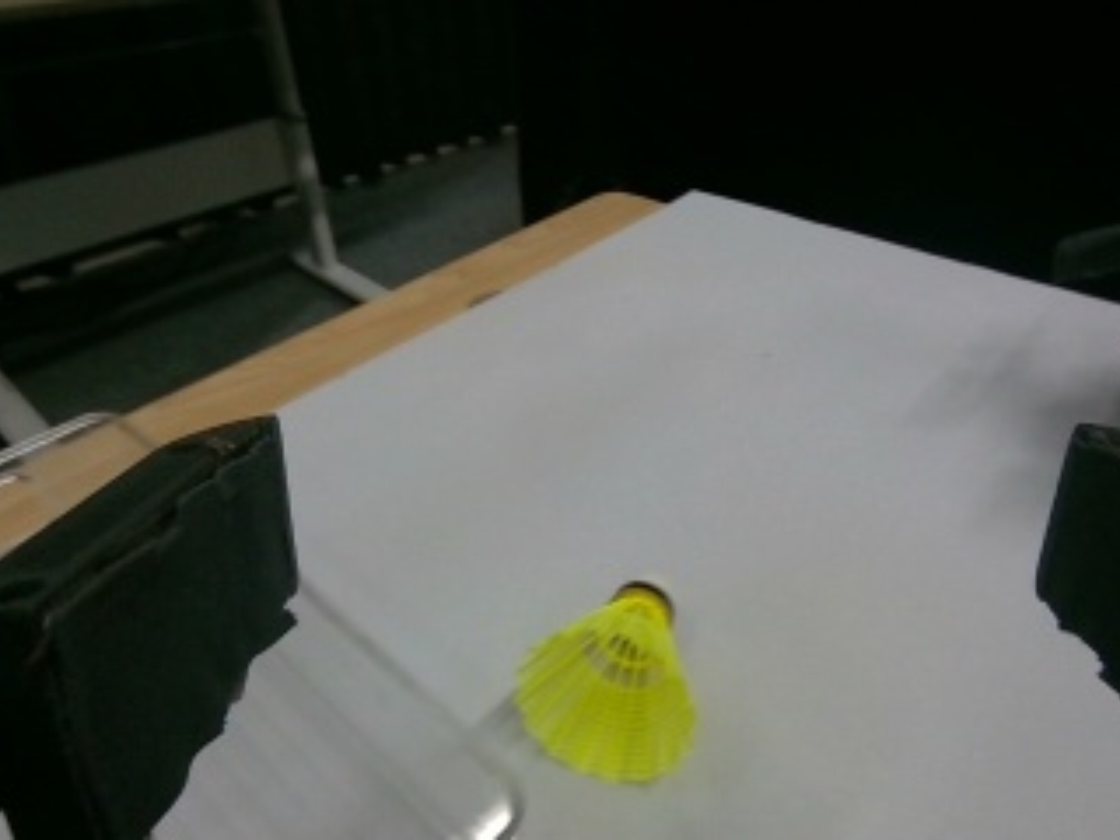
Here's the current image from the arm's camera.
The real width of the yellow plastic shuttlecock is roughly 62mm.
